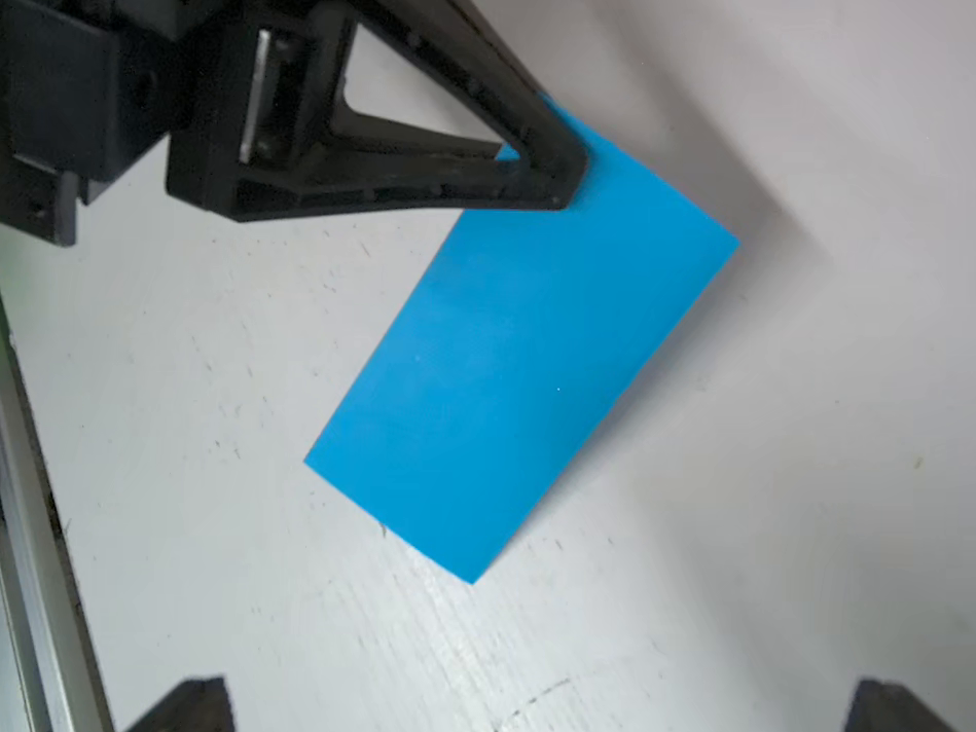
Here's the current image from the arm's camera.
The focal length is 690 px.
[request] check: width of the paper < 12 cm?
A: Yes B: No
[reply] A
